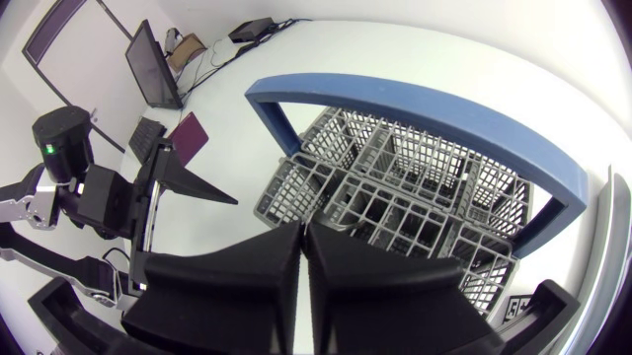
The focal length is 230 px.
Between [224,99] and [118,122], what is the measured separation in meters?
2.223

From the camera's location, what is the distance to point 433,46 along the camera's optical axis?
1.294 feet

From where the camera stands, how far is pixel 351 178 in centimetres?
19.3

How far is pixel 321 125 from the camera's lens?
0.230m

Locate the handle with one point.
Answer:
(415, 104)

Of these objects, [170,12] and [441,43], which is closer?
[441,43]

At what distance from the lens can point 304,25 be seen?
706mm

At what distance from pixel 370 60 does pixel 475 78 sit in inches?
9.11

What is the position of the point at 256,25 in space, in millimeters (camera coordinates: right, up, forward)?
(-210, 585, 782)

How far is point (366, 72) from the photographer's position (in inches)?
16.86

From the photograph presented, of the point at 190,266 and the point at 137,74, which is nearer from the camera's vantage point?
the point at 190,266

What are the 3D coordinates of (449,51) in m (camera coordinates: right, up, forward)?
(0.309, 0.248, 0.368)

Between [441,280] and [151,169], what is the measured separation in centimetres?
23.2

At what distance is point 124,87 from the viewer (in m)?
1.695

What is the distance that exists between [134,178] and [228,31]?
111.0cm

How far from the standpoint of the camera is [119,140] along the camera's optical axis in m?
1.914

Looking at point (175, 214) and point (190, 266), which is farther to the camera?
point (175, 214)

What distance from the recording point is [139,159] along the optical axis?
68.6 centimetres
